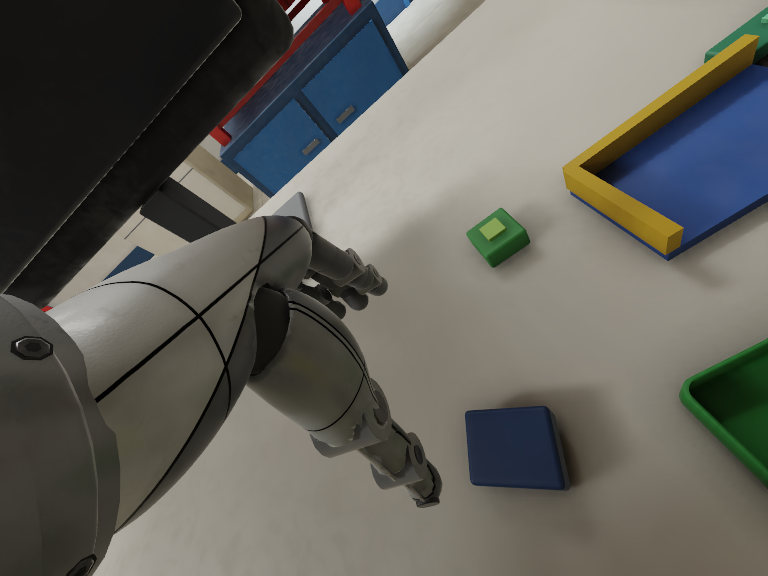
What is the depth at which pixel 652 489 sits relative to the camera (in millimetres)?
213

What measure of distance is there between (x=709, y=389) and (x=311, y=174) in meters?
0.763

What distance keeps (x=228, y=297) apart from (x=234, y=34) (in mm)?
480

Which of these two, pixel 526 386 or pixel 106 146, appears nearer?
pixel 526 386

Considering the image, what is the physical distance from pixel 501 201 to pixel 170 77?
1.426 feet

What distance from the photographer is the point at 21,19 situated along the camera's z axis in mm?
321

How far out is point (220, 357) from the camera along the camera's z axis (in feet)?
0.210

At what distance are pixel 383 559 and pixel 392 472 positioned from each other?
0.775ft

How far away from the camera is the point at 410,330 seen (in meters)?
0.386

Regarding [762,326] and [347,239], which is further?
[347,239]

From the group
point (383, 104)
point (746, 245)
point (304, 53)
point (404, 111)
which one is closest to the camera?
point (746, 245)

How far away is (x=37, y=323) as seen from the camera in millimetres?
48

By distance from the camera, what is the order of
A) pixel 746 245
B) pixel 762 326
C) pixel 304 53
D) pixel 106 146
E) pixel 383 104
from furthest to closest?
pixel 304 53, pixel 383 104, pixel 106 146, pixel 746 245, pixel 762 326

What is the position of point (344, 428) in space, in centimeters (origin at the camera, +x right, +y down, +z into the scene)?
(-1.2, 4.4, 9.9)

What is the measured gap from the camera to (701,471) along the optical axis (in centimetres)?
20.5

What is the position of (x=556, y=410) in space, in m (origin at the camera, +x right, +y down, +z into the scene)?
(0.145, 0.103, 0.265)

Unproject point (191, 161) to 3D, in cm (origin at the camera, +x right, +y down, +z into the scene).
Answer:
(-160.3, -105.4, 263.0)

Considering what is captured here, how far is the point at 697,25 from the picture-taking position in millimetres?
362

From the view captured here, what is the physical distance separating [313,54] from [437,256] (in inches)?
72.38

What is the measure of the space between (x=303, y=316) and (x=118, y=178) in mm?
554

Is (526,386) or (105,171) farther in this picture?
(105,171)

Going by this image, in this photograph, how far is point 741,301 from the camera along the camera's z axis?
232mm

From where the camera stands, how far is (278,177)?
2013 millimetres
